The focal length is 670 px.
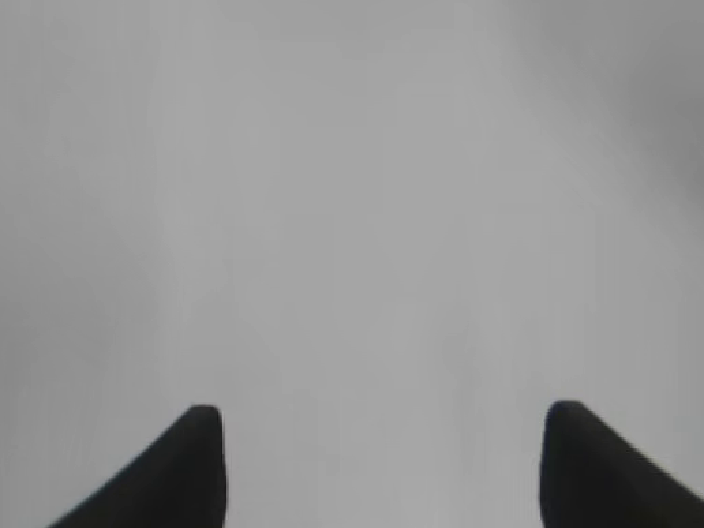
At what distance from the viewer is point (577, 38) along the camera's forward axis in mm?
337

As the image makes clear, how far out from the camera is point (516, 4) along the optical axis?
34.5cm

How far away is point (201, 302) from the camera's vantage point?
33.3cm

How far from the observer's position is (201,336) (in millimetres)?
329

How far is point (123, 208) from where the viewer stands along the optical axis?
1.147 ft

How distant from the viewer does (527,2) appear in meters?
0.345

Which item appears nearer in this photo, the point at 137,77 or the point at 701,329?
the point at 701,329

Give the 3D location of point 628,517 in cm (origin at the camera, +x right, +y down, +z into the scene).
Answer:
(3.4, 3.2, 8.4)

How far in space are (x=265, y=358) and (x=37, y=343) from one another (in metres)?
0.116

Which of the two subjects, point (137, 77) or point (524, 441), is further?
point (137, 77)

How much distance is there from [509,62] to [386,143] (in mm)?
75

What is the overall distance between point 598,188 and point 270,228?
161mm

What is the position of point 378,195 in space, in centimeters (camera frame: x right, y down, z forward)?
(1.3, -3.4, 33.3)

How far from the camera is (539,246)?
31.7 centimetres

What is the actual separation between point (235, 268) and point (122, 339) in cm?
6.5

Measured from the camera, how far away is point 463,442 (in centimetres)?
30.3

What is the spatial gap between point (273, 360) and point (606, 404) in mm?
153

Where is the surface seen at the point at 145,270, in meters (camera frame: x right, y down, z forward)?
(-0.104, 0.003, 0.341)

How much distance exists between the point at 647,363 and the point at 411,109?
0.165 meters

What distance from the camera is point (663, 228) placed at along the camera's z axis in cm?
31.2
